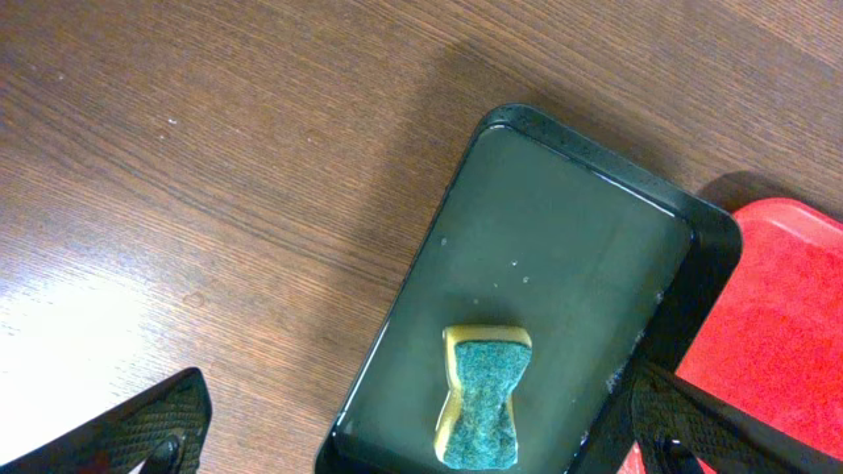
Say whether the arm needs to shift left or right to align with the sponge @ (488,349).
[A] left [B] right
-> [B] right
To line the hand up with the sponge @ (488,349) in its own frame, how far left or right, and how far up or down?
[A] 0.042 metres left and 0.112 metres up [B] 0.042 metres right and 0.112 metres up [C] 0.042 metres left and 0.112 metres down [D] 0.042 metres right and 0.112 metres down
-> [D] 0.042 metres right and 0.112 metres down
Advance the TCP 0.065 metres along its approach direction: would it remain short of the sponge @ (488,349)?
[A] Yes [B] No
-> [A] Yes
